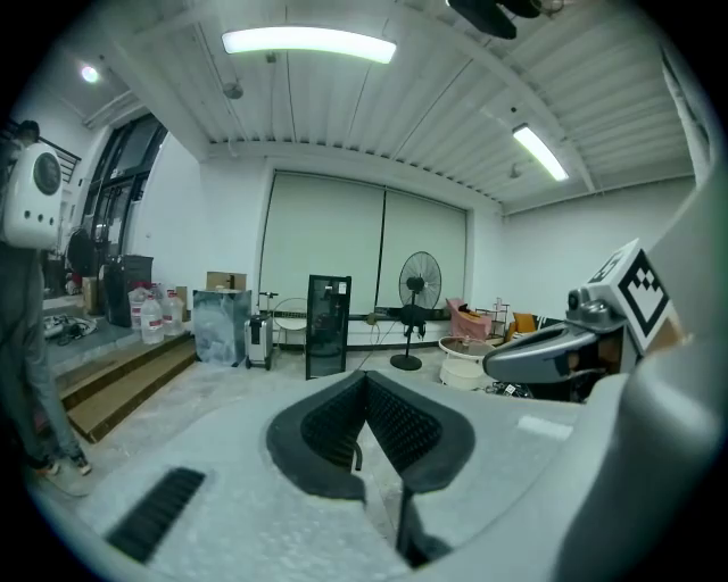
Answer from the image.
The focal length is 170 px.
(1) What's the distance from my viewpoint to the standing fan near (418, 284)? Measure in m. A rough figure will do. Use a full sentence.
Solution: The depth of the standing fan near (418, 284) is 2.1 m.
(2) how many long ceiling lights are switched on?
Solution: two
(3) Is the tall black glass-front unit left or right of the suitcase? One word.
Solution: right
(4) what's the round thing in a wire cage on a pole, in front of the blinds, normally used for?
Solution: blowing air to cool the room
